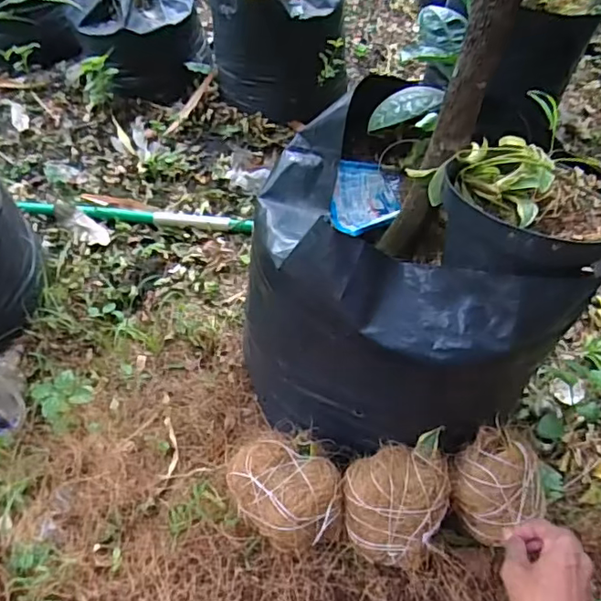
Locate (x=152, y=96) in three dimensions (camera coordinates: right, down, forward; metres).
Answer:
(-0.321, -0.441, 1.207)

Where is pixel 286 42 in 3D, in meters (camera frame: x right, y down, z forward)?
(-0.026, -0.480, 1.040)

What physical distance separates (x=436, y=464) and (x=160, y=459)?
0.309 m

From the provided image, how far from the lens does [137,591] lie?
538 millimetres

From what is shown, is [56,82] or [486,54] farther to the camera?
[56,82]

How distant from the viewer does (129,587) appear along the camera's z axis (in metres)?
0.538

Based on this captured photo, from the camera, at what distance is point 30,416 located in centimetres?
67.2

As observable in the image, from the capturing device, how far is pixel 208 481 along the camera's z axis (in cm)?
61.6

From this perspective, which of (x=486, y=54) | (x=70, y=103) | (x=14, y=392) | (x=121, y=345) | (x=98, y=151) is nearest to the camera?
(x=486, y=54)

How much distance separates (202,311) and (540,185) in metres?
0.485

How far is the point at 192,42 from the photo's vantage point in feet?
3.941

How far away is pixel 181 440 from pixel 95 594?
0.177m

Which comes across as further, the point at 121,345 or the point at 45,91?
the point at 45,91

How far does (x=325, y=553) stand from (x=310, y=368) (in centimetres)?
18.4

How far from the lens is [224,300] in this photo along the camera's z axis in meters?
0.821

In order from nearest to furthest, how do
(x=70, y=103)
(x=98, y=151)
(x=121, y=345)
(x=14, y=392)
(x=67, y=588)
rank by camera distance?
(x=67, y=588)
(x=14, y=392)
(x=121, y=345)
(x=98, y=151)
(x=70, y=103)

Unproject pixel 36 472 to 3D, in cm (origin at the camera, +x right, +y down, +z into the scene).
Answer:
(-28.6, 18.7, 60.6)

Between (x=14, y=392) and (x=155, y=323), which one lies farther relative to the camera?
(x=155, y=323)

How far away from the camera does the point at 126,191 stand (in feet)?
3.300

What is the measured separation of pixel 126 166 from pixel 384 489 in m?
0.797

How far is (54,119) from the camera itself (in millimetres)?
1157

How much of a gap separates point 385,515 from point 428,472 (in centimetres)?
5.7

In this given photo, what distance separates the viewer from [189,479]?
24.25 inches
